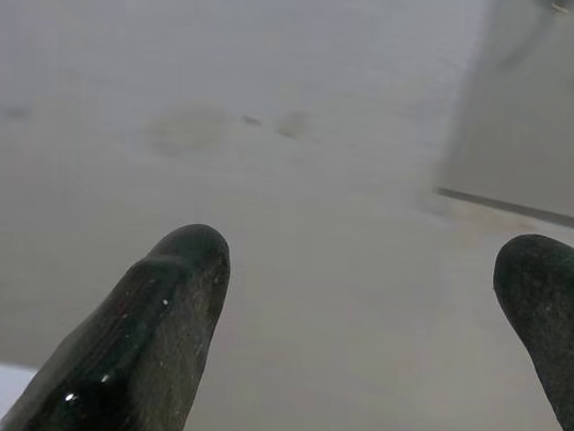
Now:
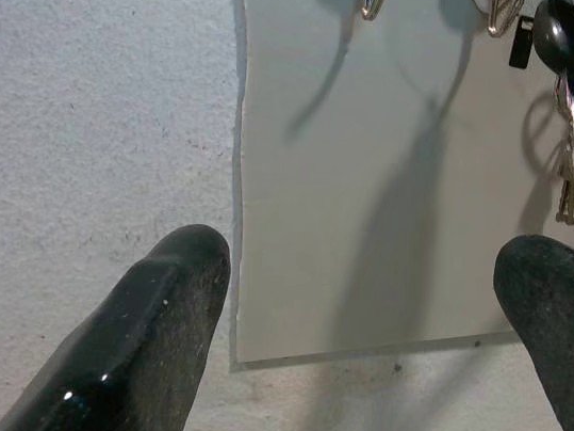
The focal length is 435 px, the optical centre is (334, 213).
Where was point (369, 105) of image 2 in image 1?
[549, 59]
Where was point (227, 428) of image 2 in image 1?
[422, 225]
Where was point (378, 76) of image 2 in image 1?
[559, 44]
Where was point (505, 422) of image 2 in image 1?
out of view
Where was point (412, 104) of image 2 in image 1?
out of view
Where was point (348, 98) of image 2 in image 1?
[538, 54]
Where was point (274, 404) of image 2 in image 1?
[450, 220]
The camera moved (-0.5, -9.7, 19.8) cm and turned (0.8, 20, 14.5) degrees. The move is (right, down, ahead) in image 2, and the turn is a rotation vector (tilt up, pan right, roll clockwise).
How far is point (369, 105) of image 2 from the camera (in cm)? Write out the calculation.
Same point in image 1: (549, 59)
Lens distortion: small
With the camera's turn undone = (549, 59) rotated by (-0.8, -20, -14.5) degrees = (344, 52)
Shift in y = 52 − 105 = -53 px
Pixels from centre = 52 − 213 = -161 px
Depth = (focal length × move down − pixels from centre × move ahead) / shift = (435 × (-9.7) − (-161) × 19.8) / (-53) = (-4219.5 − (-3187.8)) / (-53) = -1031.7 / (-53) = 19.5 cm
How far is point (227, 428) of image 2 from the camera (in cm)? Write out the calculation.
Same point in image 1: (422, 225)
Lens distortion: small
With the camera's turn undone = (422, 225) rotated by (-0.8, -20, -14.5) degrees = (271, 228)
Shift in y = 228 − 428 = -200 px
Pixels from centre = 228 − 213 = 15 px
Depth = (focal length × move down − pixels from centre × move ahead) / shift = (435 × (-9.7) − 15 × 19.8) / (-200) = (-4219.5 − 297) / (-200) = -4516.5 / (-200) = 22.6 cm
